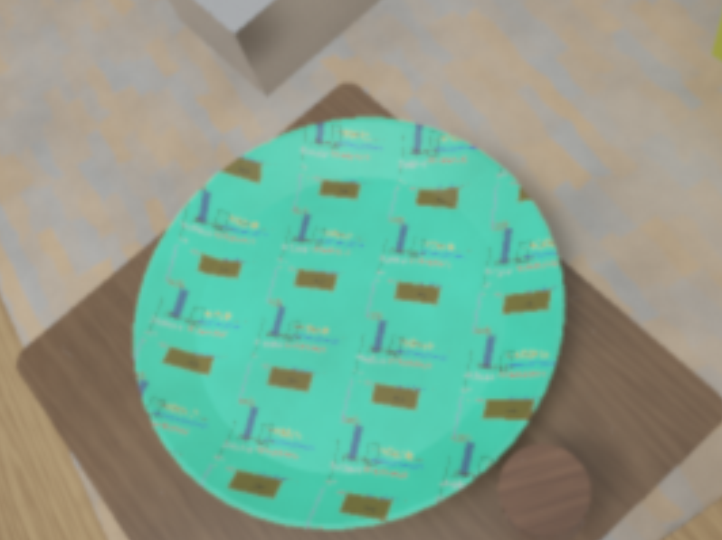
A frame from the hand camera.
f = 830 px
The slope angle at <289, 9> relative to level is 89 deg.
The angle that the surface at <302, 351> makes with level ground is 0 deg.
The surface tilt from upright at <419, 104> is 90 deg.
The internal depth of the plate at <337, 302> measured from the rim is 15 mm.
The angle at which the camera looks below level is 62 deg.
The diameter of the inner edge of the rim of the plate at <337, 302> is 202 mm.
